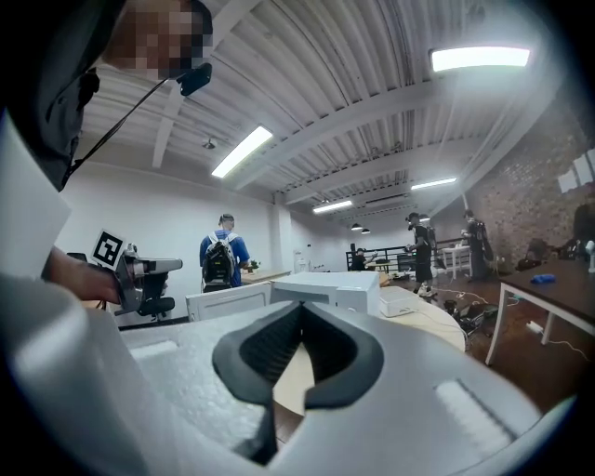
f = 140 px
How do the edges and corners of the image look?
The corners are dark and the view is curved, as with a fisheye lens.
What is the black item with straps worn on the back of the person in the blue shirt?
A backpack
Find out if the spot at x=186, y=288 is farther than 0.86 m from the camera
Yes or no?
yes
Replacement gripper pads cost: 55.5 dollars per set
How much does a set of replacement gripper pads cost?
55.5 dollars
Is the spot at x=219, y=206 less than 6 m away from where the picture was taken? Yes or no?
yes
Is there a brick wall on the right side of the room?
Yes, there is a brick wall on the right.
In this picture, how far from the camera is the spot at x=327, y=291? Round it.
Along the camera's viewing axis, the spot at x=327, y=291 is 0.4 m out.
